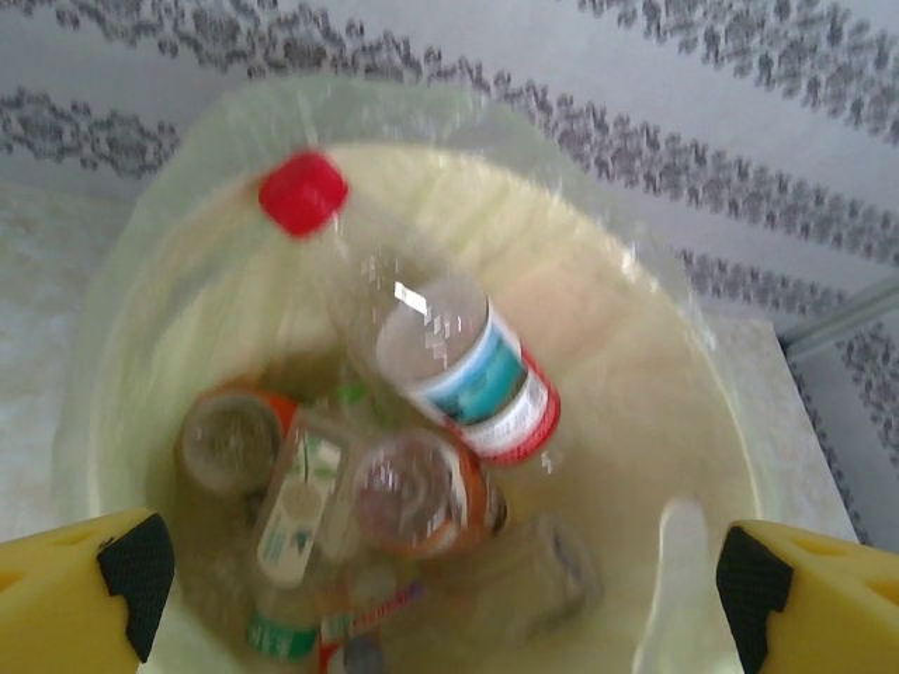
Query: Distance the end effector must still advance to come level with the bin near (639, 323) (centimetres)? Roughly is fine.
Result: 19 cm.
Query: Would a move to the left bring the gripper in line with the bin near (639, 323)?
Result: No.
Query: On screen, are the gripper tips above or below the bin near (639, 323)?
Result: Below.
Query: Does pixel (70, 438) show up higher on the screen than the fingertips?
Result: Yes.
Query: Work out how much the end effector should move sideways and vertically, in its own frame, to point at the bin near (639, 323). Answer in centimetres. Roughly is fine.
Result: 10 cm right / 5 cm down.
